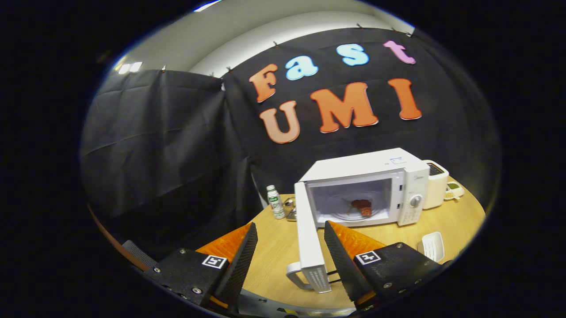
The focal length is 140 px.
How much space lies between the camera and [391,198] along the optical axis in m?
0.34

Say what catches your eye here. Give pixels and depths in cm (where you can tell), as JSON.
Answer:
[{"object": "white microwave door", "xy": [308, 238]}, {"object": "light wooden round table", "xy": [274, 256], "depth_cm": 38.7}, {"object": "white toaster", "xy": [435, 183]}, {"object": "green label", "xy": [275, 202], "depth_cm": 58.4}, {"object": "glass turntable", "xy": [349, 212]}, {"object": "boxy white microwave", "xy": [367, 187], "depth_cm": 56.2}]

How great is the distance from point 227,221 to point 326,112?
3.598ft

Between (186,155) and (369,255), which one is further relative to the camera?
(186,155)

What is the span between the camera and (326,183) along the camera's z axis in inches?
15.50

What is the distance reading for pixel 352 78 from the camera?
0.63 m

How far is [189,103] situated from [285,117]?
746mm

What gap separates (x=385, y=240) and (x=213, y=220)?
1.00m

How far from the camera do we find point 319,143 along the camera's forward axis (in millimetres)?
882

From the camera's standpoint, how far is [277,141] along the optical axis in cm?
103.9

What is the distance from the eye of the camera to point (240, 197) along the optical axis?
3.591 ft

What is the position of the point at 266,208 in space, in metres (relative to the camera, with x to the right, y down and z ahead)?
(-0.112, 0.272, 0.747)

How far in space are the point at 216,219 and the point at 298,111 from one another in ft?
3.33

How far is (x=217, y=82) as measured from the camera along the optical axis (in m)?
1.02

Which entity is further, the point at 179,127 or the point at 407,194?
the point at 179,127

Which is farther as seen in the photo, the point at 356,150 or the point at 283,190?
the point at 283,190

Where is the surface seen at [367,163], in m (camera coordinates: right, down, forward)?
(0.261, -0.006, 0.426)

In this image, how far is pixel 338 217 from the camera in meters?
0.47
